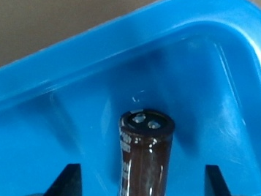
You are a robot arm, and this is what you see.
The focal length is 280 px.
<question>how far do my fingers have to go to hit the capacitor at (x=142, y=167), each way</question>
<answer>right by 0.1 centimetres, up by 1.9 centimetres and back by 1.8 centimetres</answer>
